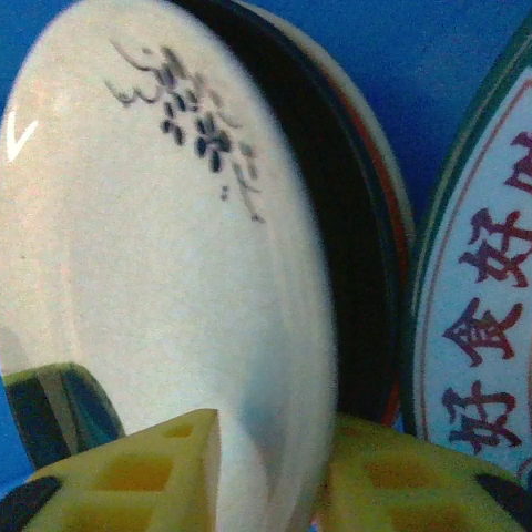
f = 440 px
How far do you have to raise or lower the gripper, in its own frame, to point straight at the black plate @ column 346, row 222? 4.4 centimeters up
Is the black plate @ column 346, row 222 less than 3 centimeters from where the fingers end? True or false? false
